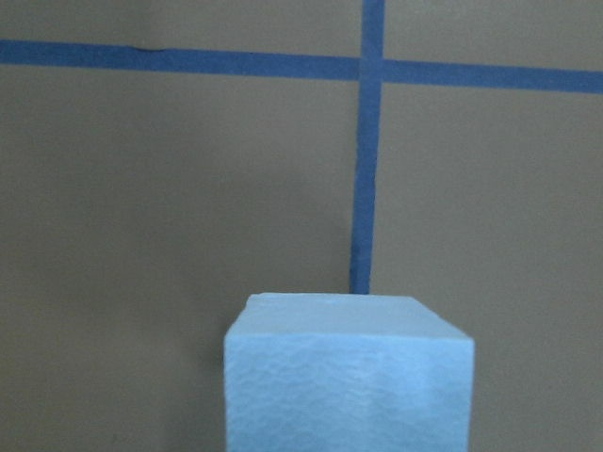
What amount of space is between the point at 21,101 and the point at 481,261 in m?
0.215

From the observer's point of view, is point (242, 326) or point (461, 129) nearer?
point (242, 326)

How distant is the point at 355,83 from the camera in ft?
0.628

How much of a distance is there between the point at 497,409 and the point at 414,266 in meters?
0.082

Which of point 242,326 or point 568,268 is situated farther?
point 568,268

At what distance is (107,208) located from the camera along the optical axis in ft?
0.628

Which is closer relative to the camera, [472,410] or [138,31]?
[138,31]

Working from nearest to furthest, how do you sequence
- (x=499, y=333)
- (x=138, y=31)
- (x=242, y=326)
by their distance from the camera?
(x=242, y=326)
(x=138, y=31)
(x=499, y=333)

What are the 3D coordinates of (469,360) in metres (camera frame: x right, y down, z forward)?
(0.038, 0.030, 0.099)

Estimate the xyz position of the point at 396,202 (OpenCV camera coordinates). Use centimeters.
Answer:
(4.3, -1.1, 19.7)

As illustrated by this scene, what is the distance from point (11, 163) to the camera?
18.7 centimetres

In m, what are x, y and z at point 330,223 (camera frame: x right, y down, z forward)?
(0.013, -0.002, 0.197)

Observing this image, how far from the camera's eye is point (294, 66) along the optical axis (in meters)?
0.189

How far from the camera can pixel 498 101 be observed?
0.195m

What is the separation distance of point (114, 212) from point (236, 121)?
66 millimetres

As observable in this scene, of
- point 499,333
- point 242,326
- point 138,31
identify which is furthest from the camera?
point 499,333

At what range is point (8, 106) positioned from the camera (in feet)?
0.607

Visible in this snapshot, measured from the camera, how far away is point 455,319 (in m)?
0.204

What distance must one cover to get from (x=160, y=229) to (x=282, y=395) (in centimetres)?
11.6

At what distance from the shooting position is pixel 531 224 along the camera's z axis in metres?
0.202

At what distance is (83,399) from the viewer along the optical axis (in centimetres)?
19.9

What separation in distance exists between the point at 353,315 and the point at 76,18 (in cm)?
17.0

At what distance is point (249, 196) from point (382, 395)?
11.5 cm
